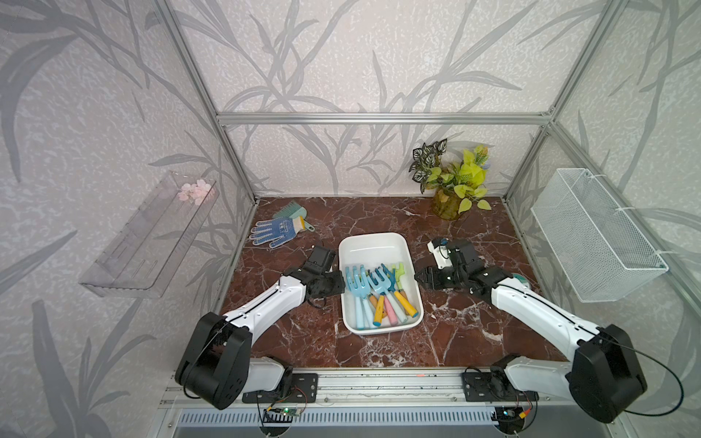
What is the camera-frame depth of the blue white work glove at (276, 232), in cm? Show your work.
Edges: (249, 237), (304, 227)
Physical size ≈ 22.8 cm
Size in pixels = √((304 - 249)² + (237 - 227)²) = 56 px
Focal length ≈ 270 px
Depth = focal length · physical size / size in pixels = 270 · 22.8 / 56 = 109.9 cm
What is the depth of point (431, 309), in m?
0.90
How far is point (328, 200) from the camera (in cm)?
122.5
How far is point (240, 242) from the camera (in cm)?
112.3
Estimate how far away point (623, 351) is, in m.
0.42
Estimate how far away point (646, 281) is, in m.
0.63
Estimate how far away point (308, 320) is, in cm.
87.6
